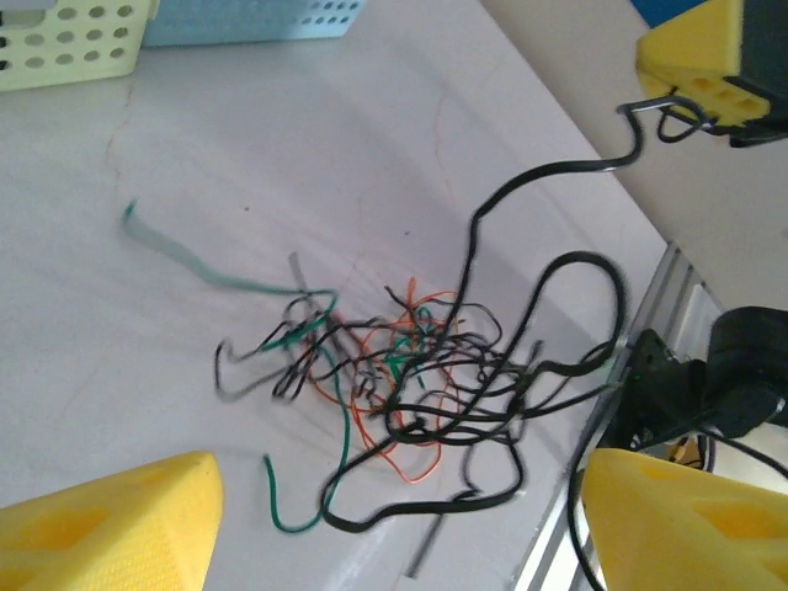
### Is the pale green basket seen at (83, 40) to the right of the robot's fingers? Write 1 for yes and 0 for no.
0

### In the photo, do the fingertips sit to the right or to the left of the blue basket seen at (185, 21)?
right

### Would going 10 centimetres forward take the gripper's fingertips beyond the pale green basket seen at (83, 40)? Write 1 for yes and 0 for no.
0

